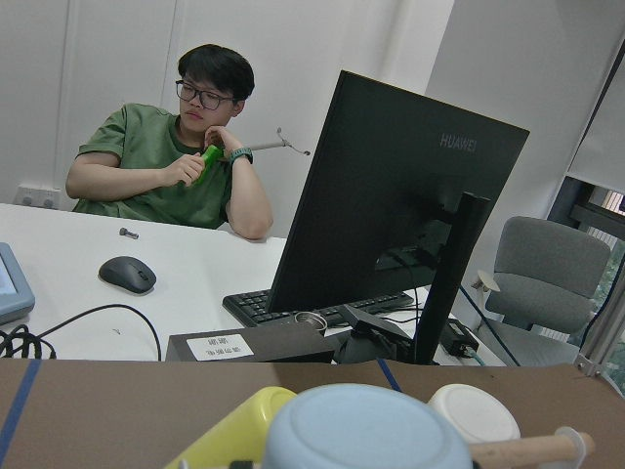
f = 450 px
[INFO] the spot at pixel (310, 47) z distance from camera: 228.2 cm
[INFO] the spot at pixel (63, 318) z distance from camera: 69.0 cm
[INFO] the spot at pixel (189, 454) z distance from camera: 25.2 cm
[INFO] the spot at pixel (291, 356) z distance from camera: 63.1 cm
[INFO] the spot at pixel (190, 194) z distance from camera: 126.2 cm
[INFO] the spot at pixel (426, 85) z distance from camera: 181.4 cm
